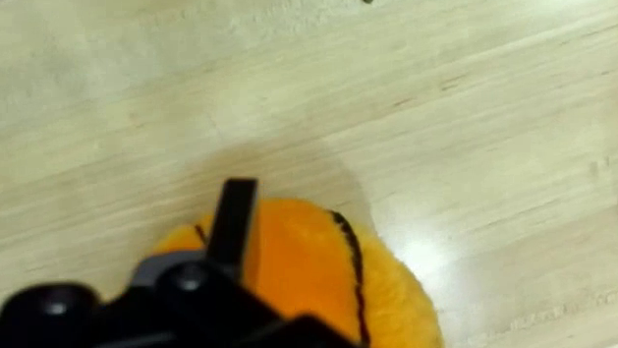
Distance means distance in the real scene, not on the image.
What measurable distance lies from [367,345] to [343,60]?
125mm

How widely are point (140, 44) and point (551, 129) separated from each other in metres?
0.193

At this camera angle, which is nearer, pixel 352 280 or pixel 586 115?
pixel 352 280

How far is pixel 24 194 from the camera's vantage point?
318 millimetres

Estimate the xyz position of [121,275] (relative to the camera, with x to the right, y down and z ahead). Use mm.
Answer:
(-86, 46, 336)

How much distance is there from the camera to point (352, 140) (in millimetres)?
330

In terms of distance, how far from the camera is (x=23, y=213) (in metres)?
0.321

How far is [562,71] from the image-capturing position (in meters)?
0.330

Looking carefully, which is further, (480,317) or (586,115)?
(480,317)

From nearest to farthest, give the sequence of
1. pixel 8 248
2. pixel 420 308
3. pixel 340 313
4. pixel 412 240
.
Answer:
pixel 340 313 → pixel 420 308 → pixel 8 248 → pixel 412 240

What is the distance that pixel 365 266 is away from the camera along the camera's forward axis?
0.909 ft

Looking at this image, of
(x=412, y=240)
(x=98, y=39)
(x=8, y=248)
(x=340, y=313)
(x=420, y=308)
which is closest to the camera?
(x=340, y=313)

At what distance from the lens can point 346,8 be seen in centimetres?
31.0

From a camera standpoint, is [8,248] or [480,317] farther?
[480,317]

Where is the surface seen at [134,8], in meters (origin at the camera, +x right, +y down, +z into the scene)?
(-0.073, -0.069, 0.299)

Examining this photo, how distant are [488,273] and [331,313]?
0.433 feet

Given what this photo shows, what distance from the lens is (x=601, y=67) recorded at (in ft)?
1.088

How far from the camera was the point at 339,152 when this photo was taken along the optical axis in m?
0.331

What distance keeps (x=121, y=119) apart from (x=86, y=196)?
38 millimetres

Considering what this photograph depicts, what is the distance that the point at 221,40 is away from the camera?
308 millimetres

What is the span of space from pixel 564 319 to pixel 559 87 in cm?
12.3

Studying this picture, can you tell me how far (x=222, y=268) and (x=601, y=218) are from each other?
0.284m

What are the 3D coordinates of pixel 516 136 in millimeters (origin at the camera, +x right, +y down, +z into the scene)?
(98, -18, 338)
